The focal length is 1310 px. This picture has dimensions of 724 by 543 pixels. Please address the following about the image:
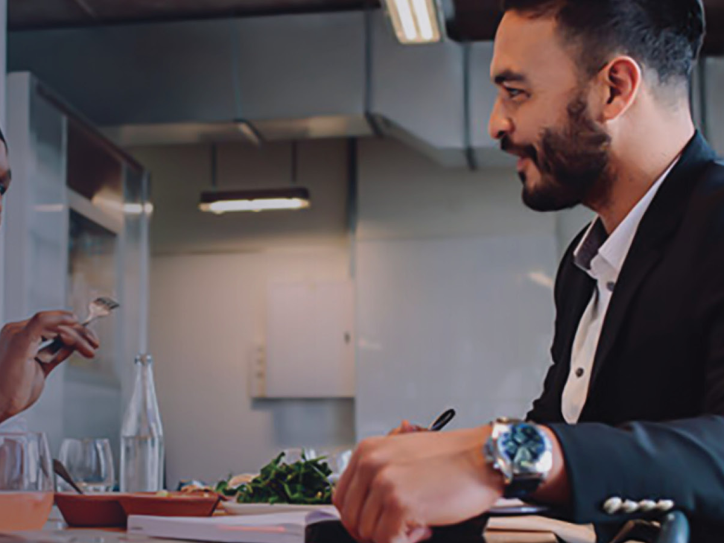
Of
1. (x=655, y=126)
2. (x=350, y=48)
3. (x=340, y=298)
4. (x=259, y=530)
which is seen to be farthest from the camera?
(x=340, y=298)

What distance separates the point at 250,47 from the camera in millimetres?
6347

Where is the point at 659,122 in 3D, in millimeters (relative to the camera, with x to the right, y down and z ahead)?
(339, -171, 1554)

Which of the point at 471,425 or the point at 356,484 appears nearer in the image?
the point at 356,484

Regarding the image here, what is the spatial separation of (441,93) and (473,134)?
251mm

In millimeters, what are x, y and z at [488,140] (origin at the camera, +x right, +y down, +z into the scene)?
(602, -629, 6416)

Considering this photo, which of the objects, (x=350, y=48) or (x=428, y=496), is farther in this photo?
(x=350, y=48)

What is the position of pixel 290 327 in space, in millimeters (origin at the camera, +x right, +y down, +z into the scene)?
(-440, 347, 8065)

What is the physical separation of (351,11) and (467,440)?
5.49m

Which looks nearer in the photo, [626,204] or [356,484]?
[356,484]

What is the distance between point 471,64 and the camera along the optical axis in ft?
21.1

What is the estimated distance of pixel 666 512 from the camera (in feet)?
3.60

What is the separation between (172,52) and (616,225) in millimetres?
4997

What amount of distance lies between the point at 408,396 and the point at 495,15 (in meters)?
2.23

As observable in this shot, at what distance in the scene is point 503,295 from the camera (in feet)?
24.7

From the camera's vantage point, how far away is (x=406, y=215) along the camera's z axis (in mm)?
7764

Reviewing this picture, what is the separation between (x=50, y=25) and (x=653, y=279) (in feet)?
18.1

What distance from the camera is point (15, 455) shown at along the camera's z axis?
142 centimetres

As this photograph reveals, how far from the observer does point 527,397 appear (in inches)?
290

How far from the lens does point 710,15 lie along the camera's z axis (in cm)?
656

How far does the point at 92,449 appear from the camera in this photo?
215 cm

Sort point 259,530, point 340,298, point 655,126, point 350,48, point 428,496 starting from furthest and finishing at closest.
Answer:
point 340,298, point 350,48, point 655,126, point 259,530, point 428,496

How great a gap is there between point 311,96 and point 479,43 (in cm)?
85
